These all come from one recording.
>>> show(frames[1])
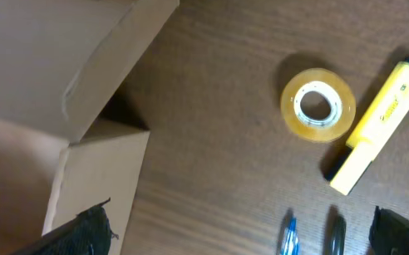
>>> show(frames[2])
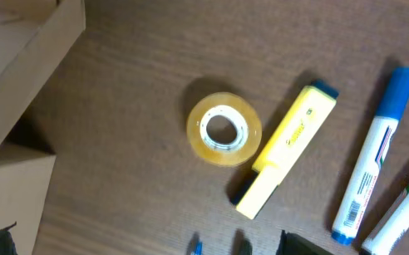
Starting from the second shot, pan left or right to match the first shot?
left
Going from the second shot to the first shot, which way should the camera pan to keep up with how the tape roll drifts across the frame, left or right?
right
